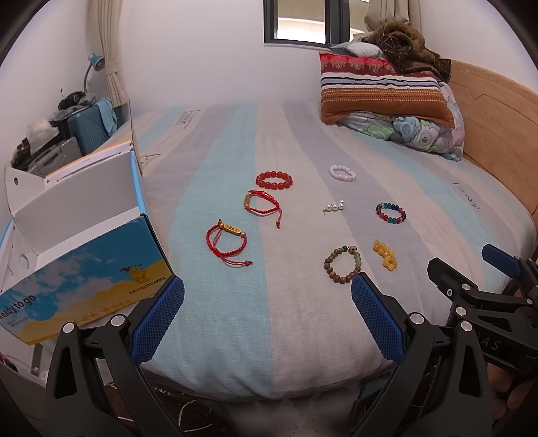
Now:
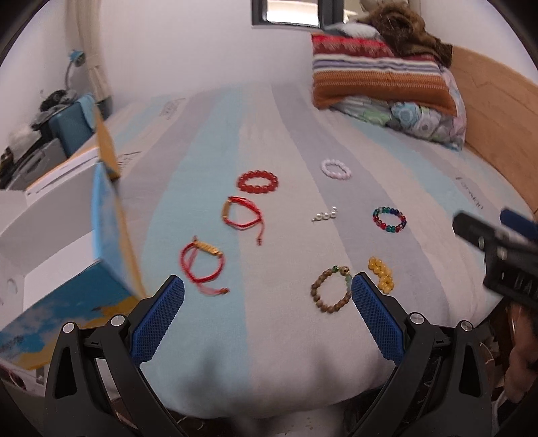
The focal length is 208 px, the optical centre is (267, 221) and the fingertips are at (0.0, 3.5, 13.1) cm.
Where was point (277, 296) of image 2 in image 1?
[294, 269]
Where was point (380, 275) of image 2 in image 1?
[384, 256]
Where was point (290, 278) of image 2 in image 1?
[306, 254]
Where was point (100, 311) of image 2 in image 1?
[128, 273]
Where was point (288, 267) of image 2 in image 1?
[303, 246]
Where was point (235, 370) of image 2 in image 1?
[257, 335]
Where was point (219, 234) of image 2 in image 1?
[241, 219]
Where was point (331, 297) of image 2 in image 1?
[342, 270]
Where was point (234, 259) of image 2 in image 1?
[255, 239]
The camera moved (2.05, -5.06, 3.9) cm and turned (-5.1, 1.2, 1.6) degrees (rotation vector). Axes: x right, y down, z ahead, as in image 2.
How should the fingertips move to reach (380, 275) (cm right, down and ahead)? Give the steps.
Same point in image 1: (384, 256)
Lens distortion: too large to triangulate
Depth by eye ~ 24.5 cm
Right of the camera ~ 15.3 cm
Down from the camera ~ 7.4 cm
From the fingertips = (right, down, depth) - fingertips = (15.3, 7.4, 24.5) - (0.0, 3.5, 13.1) = (15.3, 3.9, 11.4) cm
If I closed now, would that point be between the fingertips? no
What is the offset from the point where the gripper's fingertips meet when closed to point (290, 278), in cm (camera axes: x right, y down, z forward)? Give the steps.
Same point in image 1: (306, 254)
Lens distortion: small
Corrected for the turn = (306, 254) rotated by (5.1, -1.2, -1.6) degrees = (302, 234)
Disparity in y = 234 - 278 = -44 px
Pixels from centre = 234 - 221 = 13 px
Depth = (focal length * move down - pixels from centre * move ahead) / disparity = (208 * (-5.06) - 13 * 3.9) / (-44) = (-1052.48 - 50.7) / (-44) = -1103.18 / (-44) = 25.1 cm
Right of the camera ~ 2.9 cm
Down from the camera ~ 7.1 cm
From the fingertips = (right, down, depth) - fingertips = (2.9, 7.1, 25.1) - (0.0, 3.5, 13.1) = (2.9, 3.6, 12.0) cm
If I closed now, would that point be between the fingertips? no
